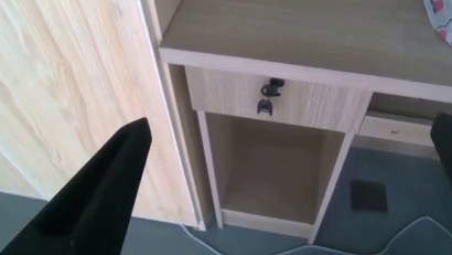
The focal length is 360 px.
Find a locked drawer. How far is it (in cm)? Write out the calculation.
Location: (296, 103)
Edge pixels: (188, 87), (364, 112)
Size in the image = √((364 - 188)² + (112 - 87)²) = 178 px
True size ≈ 29.4 cm
Distance = focal length · true size / size in the image = 360 · 29.4 / 178 = 59.5 cm
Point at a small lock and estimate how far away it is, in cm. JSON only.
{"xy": [264, 108], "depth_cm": 59.2}
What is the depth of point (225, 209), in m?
1.021
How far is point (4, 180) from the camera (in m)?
0.996
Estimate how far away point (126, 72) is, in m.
0.584
